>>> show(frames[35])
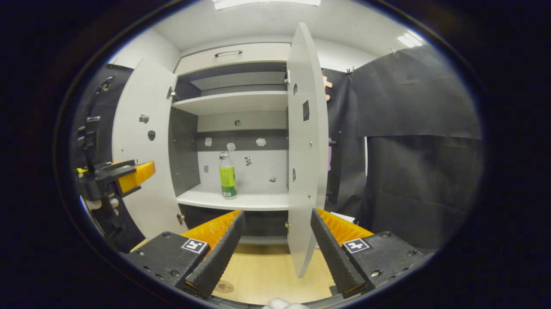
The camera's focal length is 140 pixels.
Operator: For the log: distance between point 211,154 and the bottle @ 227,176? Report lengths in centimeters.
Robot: Point 211,154 and the bottle @ 227,176 are 23.9 cm apart.
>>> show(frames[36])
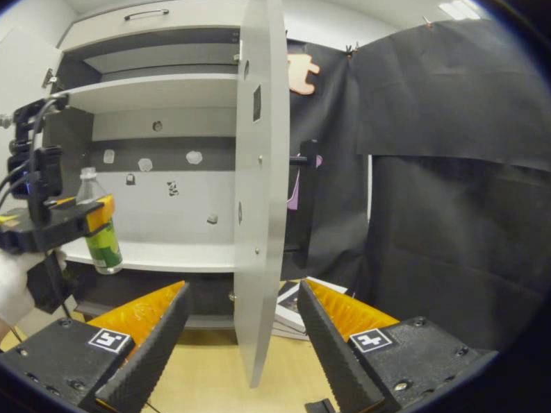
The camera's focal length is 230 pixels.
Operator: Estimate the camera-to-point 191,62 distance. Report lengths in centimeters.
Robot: In this image, the depth of point 191,62 is roughly 53.8 cm.
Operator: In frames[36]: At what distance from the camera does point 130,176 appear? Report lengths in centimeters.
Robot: The distance between the lens and point 130,176 is 58.1 cm.
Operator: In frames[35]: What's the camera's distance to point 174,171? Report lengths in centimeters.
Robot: The camera sees point 174,171 at a depth of 45.7 cm.
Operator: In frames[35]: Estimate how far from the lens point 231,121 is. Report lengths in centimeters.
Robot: Point 231,121 sits 67.2 cm from the camera.
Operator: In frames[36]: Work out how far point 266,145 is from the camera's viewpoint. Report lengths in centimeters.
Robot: The camera is separated from point 266,145 by 18.3 cm.
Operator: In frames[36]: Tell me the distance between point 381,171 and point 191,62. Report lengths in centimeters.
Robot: Measured point to point, point 381,171 and point 191,62 are 94.0 cm apart.
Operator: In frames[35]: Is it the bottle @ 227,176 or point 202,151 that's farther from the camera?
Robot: In terms of distance to the camera, between the bottle @ 227,176 and point 202,151 the larger belongs to point 202,151.
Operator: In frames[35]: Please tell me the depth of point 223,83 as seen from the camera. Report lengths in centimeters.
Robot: Looking through the camera, point 223,83 is about 58.1 cm away.
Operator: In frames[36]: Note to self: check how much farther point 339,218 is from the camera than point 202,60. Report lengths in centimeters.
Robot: The front-to-back separation from point 202,60 back to point 339,218 is 59.3 cm.
